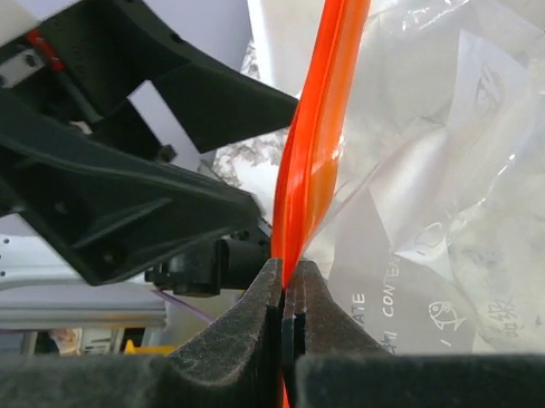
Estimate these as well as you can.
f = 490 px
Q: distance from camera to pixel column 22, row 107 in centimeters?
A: 18.4
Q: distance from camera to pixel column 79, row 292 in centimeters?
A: 75.7
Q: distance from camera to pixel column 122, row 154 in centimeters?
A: 18.7
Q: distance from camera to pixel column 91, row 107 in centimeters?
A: 23.5
